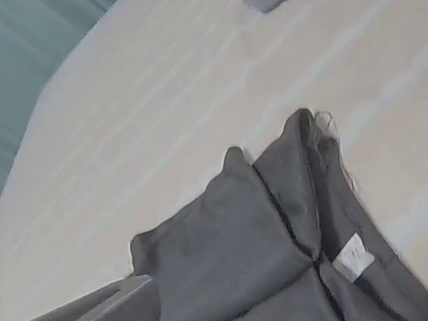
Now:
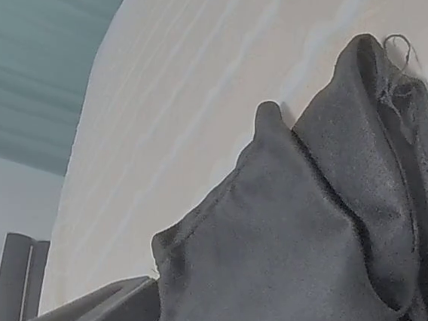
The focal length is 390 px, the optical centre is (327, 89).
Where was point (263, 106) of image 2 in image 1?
[231, 149]
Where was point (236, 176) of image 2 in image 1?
[206, 196]
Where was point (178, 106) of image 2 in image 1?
[148, 146]
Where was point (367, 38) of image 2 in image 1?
[305, 110]
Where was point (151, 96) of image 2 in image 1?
[118, 136]
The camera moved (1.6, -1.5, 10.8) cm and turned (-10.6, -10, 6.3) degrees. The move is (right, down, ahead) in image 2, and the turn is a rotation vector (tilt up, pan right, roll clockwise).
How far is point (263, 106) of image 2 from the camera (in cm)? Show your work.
Same point in image 1: (231, 149)
Lens distortion: small
Corrected for the turn = (231, 149) rotated by (10.6, 10, -6.3) degrees = (305, 82)
Shift in x = 305 - 263 = 42 px
Pixels from centre = 305 - 327 = -22 px
Depth = (focal length × move right - pixels from centre × move ahead) / shift = (390 × 1.6 - (-22) × 10.8) / 42 = (624 - (-237.6)) / 42 = 861.6 / 42 = 20.5 cm
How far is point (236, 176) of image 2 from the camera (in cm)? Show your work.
Same point in image 1: (206, 196)
Lens distortion: too large to triangulate
Depth ≈ 21.5 cm
